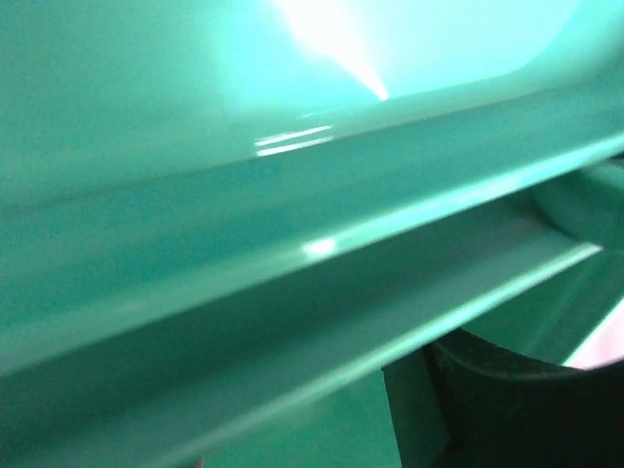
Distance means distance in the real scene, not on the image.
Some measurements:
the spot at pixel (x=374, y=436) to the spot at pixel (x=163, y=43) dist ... 16.6 cm
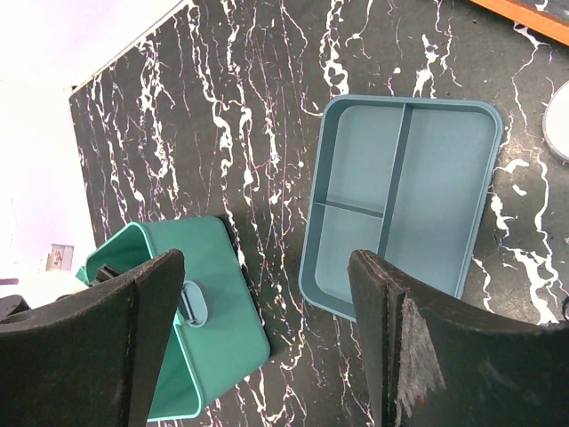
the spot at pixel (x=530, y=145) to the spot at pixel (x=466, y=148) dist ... 4.5 cm
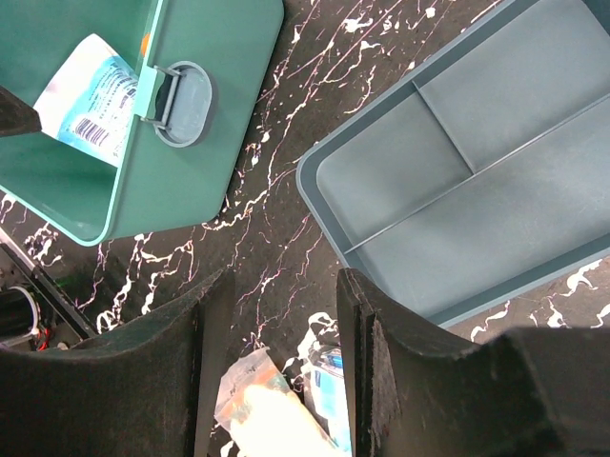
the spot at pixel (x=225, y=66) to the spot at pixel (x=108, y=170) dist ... 19.4 cm
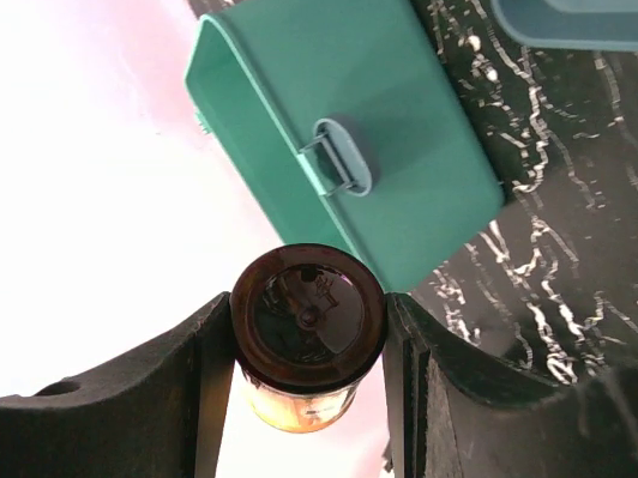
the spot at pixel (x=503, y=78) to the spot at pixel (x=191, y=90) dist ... 24.4 cm
